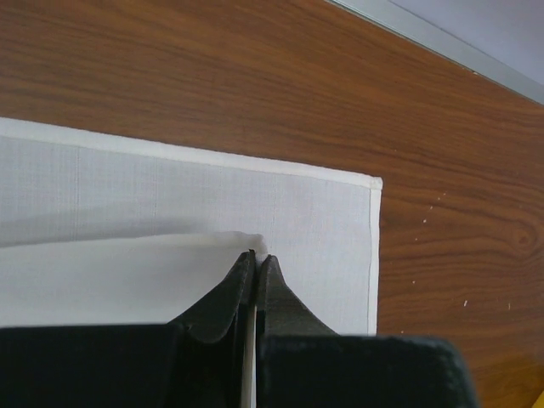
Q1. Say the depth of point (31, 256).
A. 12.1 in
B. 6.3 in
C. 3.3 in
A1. B

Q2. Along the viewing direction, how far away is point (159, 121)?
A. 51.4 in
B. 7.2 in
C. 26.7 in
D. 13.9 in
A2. B

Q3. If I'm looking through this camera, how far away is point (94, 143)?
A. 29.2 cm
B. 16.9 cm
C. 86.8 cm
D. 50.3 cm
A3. B

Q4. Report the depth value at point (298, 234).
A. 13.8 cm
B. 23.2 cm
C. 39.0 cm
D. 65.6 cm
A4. B

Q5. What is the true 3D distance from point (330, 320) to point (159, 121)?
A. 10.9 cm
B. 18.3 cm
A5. B

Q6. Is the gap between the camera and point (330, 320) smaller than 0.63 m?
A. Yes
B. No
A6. A

